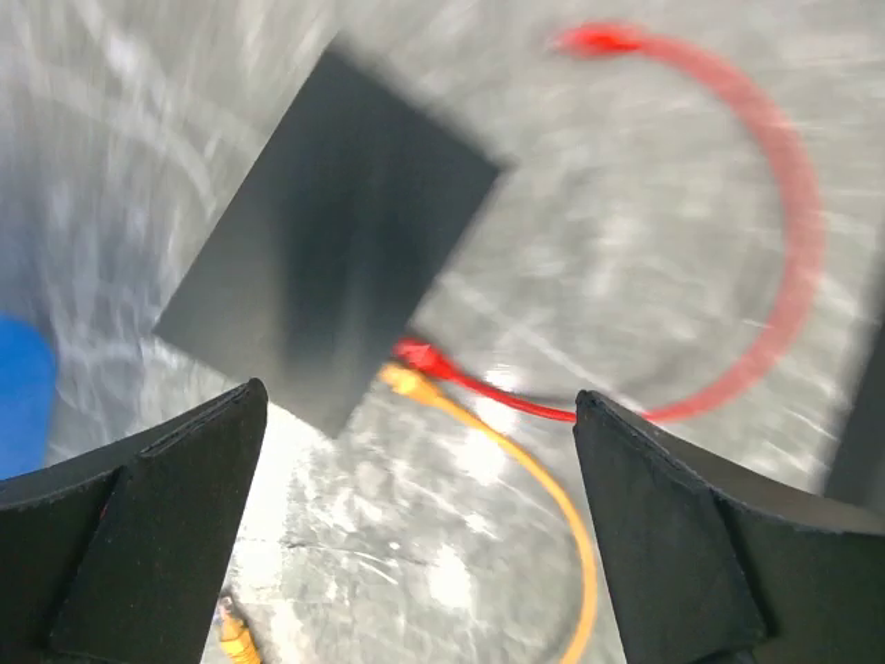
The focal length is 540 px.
gripper advance to level with the red plug at column 595, row 38 ... 21.8cm
the red plug at column 595, row 38 left or right of hand ... Right
